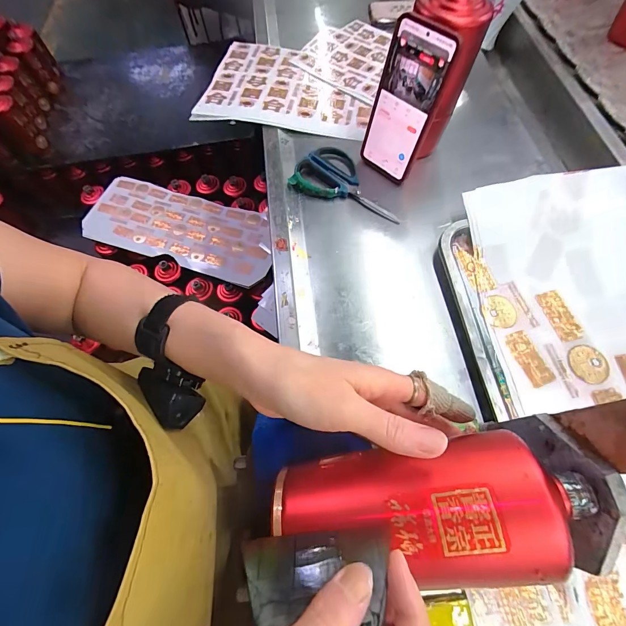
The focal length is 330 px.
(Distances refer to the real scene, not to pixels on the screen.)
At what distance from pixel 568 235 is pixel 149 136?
1.220 m

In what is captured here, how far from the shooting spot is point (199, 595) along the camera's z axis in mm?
199

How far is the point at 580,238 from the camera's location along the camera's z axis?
403mm

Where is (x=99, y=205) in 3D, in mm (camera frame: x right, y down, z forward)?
(-648, -326, 992)

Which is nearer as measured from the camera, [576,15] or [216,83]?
[216,83]

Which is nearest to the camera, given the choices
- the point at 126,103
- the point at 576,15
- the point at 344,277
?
the point at 344,277

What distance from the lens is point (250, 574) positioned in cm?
18.9

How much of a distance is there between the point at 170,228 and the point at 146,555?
934 mm

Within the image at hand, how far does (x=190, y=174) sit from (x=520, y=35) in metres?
1.051

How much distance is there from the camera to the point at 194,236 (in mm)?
935

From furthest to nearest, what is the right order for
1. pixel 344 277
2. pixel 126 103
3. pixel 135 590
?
pixel 126 103 → pixel 344 277 → pixel 135 590

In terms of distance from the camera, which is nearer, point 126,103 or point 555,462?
point 555,462

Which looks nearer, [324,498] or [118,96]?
[324,498]

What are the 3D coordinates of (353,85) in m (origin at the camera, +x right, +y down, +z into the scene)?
(0.071, -0.397, 0.570)

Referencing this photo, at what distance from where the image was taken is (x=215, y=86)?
0.543m

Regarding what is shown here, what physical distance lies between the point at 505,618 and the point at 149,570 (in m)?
0.287

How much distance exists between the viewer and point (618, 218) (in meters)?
0.405

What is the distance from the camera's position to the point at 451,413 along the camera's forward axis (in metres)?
0.243

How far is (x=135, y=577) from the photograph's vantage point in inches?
5.85

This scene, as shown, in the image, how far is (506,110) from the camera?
54.9 cm

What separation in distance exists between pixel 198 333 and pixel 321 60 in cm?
59.0

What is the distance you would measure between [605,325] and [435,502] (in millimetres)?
327

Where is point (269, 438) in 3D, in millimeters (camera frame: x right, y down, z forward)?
(-38, 110, 285)
